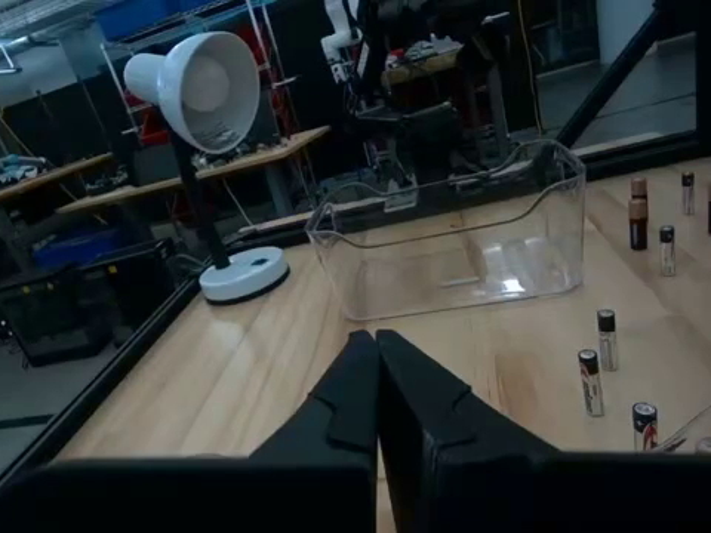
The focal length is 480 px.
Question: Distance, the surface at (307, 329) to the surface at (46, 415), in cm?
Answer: 238.4 cm

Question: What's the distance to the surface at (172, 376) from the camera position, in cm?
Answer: 49.0 cm

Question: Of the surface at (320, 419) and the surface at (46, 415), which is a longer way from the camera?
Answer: the surface at (46, 415)

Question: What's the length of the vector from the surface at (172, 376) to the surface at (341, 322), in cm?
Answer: 18.6 cm

